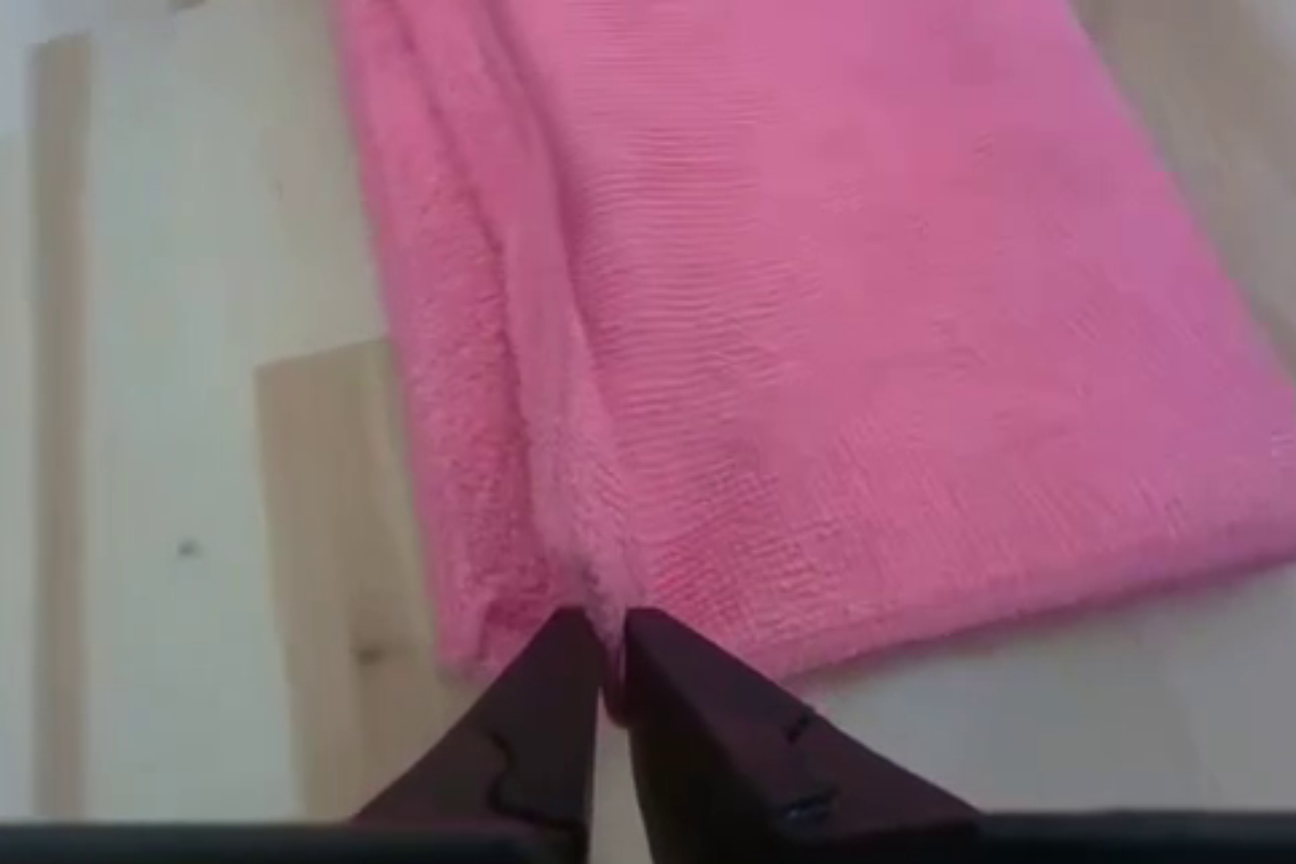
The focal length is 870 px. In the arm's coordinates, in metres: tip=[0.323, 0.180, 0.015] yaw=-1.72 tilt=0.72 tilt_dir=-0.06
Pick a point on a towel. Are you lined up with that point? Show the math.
Towel: pixel (851, 393)
Going straight down, the gripper lands at: (604, 672)
Error right in the picture ≈ 0.043 m
Error up in the picture ≈ 0.046 m
Picture right, in the arm's axes = (cos(yaw), sin(yaw)) = (cos(-1.72), sin(-1.72)) = (-0.149, -0.989)
Picture up, in the arm's axes = (-sin(yaw), cos(yaw)) = (0.989, -0.149)
Move = error right × picture right + error up × picture up = 0.043 × (-0.149, -0.989) + 0.046 × (0.989, -0.149) = (0.039, -0.049) m
Goal = tip + move = (0.323, 0.180) + (0.039, -0.049) = (0.362, 0.131) m
Length of the move = √(0.039² + (-0.049)²) = 0.063 m
Lined up (within 0.02 m)? 0.063 ≥ 0.02, so no
